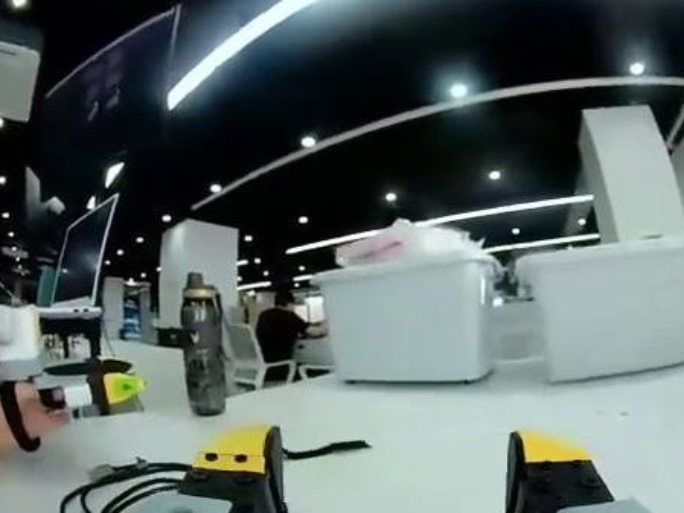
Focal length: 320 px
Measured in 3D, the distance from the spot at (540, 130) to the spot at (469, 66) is 138.1 cm.
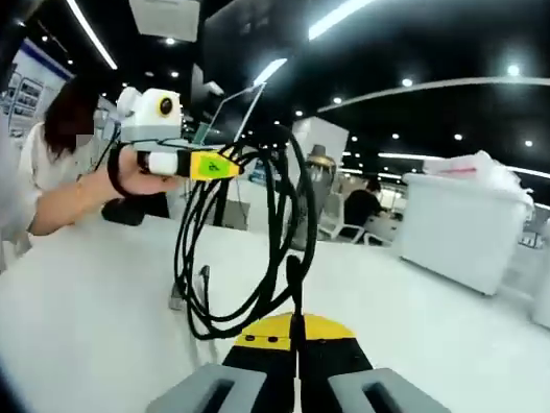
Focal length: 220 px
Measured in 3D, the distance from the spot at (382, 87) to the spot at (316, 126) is 200.2 cm.
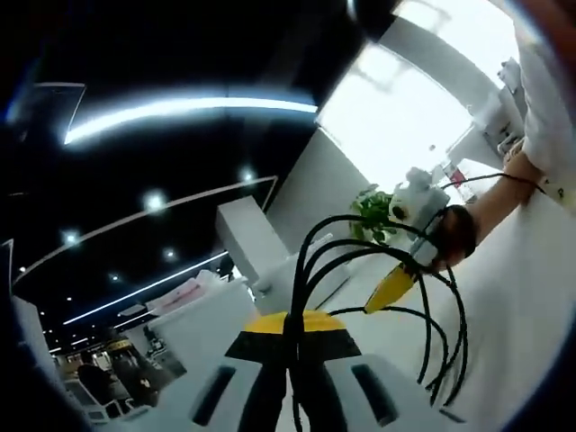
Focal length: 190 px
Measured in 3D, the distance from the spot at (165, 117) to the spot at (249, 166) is 177.3 cm.
